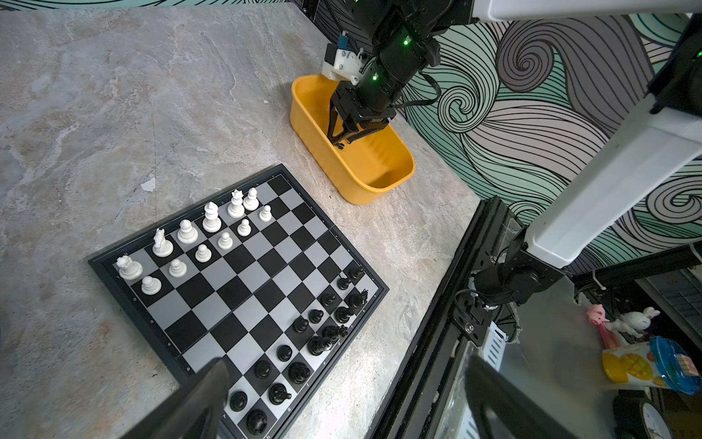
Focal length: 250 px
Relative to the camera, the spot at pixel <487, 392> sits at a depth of 79 mm.
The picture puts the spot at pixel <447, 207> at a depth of 564 mm.
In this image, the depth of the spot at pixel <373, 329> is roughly 358 mm.
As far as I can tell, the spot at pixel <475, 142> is 649 mm from the camera.
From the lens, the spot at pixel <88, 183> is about 288 mm away.
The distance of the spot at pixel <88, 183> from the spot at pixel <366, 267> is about 360 mm.
